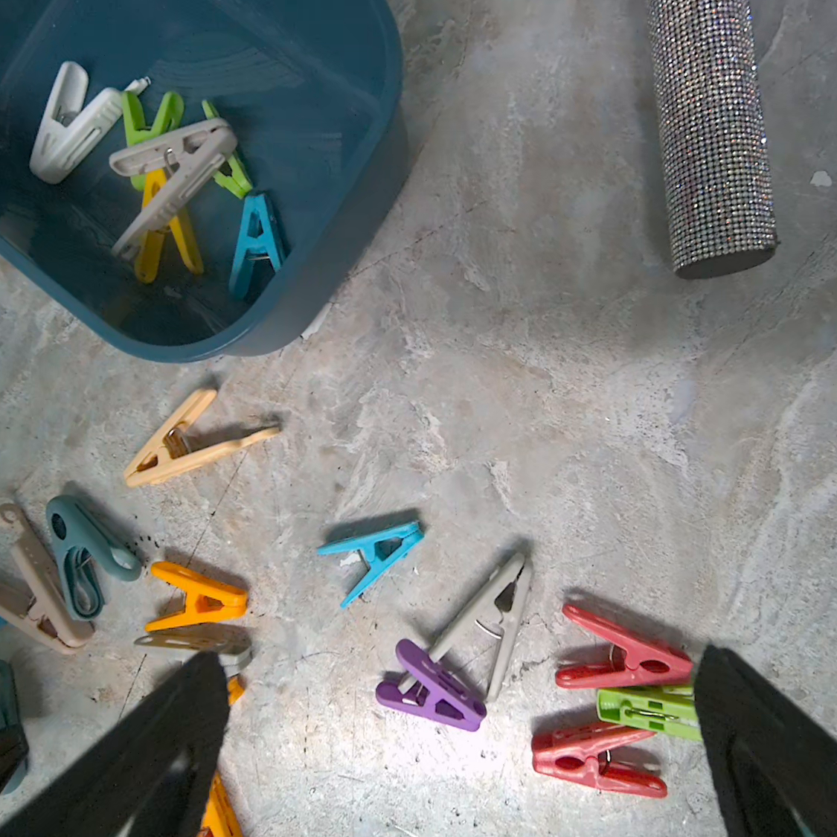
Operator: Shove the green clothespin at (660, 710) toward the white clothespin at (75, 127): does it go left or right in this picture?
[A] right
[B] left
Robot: [B]
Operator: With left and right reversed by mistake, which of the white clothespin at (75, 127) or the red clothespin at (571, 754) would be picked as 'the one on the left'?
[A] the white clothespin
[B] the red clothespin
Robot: [B]
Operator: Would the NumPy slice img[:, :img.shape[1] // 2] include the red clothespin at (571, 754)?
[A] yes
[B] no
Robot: [B]
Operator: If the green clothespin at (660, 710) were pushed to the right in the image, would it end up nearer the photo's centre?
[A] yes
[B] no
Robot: [B]
